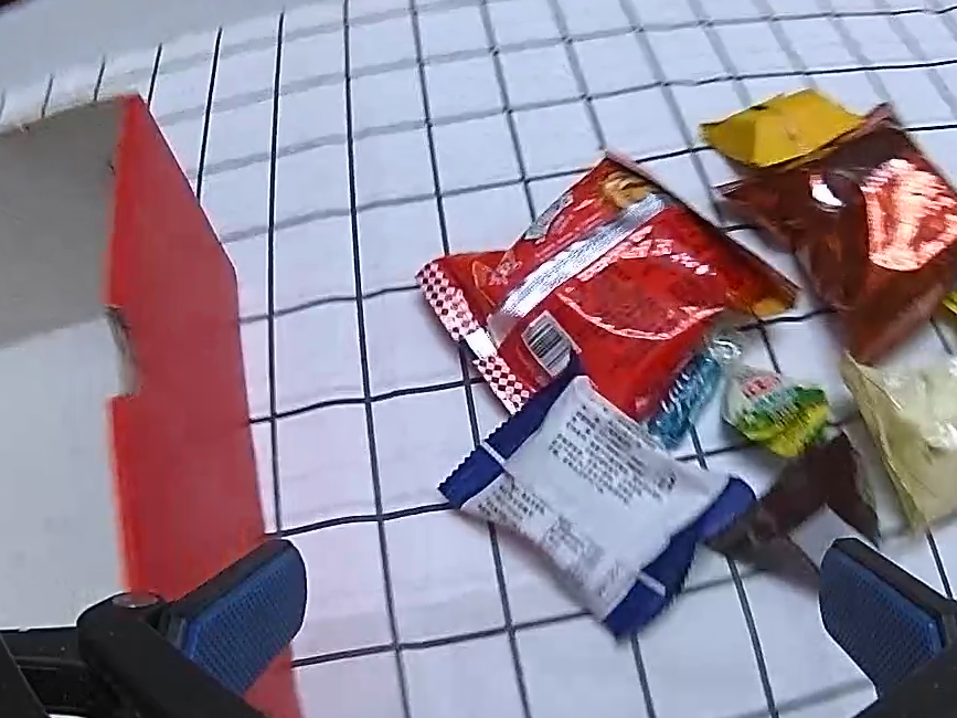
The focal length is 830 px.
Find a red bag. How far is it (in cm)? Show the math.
Pixel: (618, 275)
Opposite edges: (485, 380), (698, 215)
Size in pixels = √((698 - 485)² + (380 - 215)²) = 269 px
Real size ≈ 10.0 cm
Distance = focal length × real size / size in pixels = 830 × 10.0 / 269 = 30.9 cm
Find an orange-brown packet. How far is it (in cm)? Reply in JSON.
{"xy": [882, 234], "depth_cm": 28.8}
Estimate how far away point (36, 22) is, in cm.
45.5
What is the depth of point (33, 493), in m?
0.28
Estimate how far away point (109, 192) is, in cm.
27.3
